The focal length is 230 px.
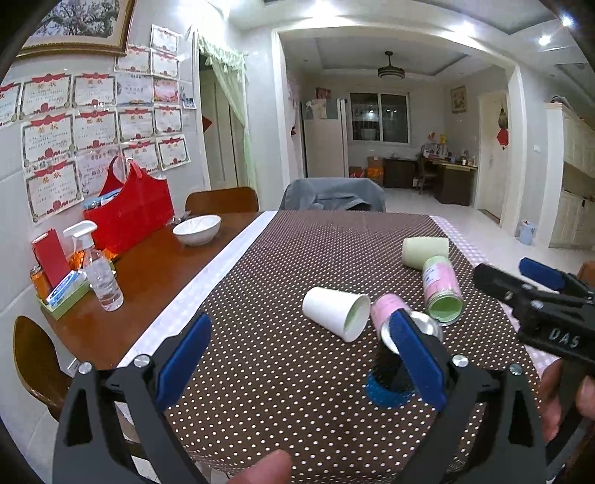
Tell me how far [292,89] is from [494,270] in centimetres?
352.3

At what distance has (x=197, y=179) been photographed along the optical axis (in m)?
1.473

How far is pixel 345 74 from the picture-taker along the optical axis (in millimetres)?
3629

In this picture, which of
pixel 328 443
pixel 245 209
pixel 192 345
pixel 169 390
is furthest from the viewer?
pixel 245 209

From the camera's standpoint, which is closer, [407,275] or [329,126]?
[407,275]

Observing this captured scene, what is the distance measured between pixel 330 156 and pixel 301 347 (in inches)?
149.61

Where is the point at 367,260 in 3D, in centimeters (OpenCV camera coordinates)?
(16.3, 2.5, 52.8)

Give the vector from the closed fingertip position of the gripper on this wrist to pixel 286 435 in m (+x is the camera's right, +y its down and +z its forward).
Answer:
(-0.013, 0.171, 0.062)

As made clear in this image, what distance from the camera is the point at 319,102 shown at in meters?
3.260

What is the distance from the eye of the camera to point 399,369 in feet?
0.570

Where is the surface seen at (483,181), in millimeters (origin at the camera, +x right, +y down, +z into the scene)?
(3080, -1127, 2759)

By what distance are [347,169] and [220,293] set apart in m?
3.720

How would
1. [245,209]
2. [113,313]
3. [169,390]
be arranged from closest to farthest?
[169,390] → [113,313] → [245,209]

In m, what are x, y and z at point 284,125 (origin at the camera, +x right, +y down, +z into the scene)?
(-0.157, -1.339, 2.207)

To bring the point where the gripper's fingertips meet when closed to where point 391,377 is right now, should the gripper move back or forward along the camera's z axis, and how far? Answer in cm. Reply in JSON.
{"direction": "forward", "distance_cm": 5.5}

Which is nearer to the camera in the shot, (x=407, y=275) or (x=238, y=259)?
(x=407, y=275)

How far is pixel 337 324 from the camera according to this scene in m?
0.296

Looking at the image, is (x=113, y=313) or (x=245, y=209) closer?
(x=113, y=313)

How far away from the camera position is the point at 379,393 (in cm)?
20.7

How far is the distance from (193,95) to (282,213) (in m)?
1.248

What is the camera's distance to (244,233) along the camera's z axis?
2.382ft

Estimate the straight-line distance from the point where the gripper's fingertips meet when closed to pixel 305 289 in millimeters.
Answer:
320

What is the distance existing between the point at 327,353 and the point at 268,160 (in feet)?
7.823

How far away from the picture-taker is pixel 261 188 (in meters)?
2.508

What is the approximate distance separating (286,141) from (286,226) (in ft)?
6.166

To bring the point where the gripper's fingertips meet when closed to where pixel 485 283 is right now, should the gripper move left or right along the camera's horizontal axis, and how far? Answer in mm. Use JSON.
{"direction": "right", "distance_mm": 121}

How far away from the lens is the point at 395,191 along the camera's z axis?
402.9 cm
